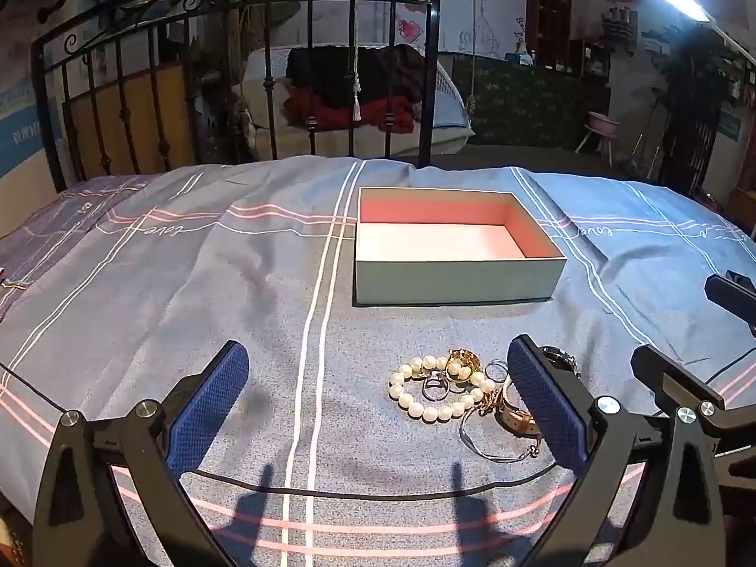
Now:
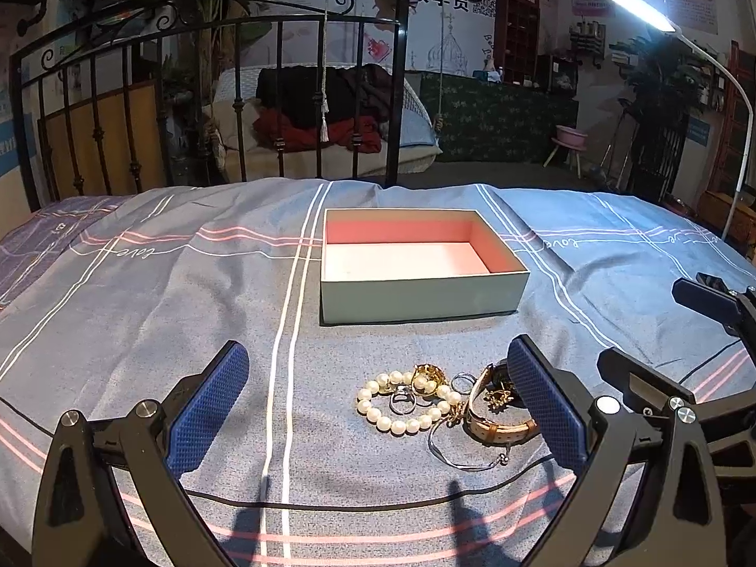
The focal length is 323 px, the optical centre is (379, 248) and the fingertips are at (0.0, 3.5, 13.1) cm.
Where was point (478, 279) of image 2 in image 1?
[514, 264]
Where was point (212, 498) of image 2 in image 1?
[234, 483]
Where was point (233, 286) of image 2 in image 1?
[264, 264]
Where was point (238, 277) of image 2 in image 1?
[269, 256]
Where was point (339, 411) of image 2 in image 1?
[371, 395]
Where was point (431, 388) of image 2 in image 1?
[465, 375]
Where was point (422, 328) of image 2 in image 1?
[457, 312]
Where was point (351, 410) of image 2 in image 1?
[382, 394]
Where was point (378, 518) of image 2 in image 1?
[405, 508]
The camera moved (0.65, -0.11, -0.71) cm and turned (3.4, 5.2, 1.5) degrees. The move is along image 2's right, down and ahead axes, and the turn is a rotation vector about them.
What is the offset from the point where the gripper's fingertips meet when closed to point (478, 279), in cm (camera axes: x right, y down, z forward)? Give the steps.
In image 1: (514, 264)
Lens distortion: small
With the camera's turn undone = (514, 264) rotated by (-3.4, -5.2, -1.5) degrees = (482, 279)
Disparity in x = 482 − 478 = 4 px, too small to triangulate
Depth ≈ 28.3 cm
Right of the camera ≈ 8.9 cm
Down from the camera ≈ 2.8 cm
Offset = (right, down, depth) − fingertips = (8.9, 2.8, 28.3) − (0.0, 3.5, 13.1) = (8.9, -0.7, 15.2) cm
Between the fingers? no
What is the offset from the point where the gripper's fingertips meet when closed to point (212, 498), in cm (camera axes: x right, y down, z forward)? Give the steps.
In image 1: (234, 483)
Lens distortion: too large to triangulate
Depth ≈ 12.4 cm
Right of the camera ≈ -9.6 cm
Down from the camera ≈ 14.4 cm
Offset = (right, down, depth) − fingertips = (-9.6, 14.4, 12.4) − (0.0, 3.5, 13.1) = (-9.6, 10.9, -0.7) cm
Between the fingers? no
